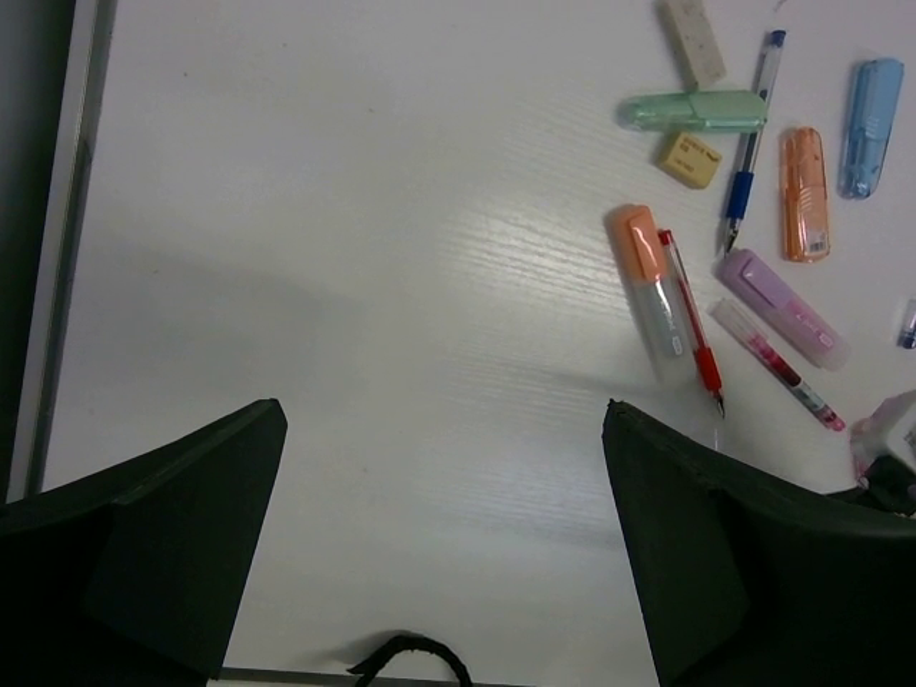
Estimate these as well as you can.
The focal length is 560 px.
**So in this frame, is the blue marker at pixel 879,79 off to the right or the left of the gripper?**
right

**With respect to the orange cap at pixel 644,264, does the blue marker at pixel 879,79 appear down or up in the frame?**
up

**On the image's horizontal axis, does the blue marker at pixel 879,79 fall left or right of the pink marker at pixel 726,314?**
right

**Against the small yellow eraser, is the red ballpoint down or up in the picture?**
down

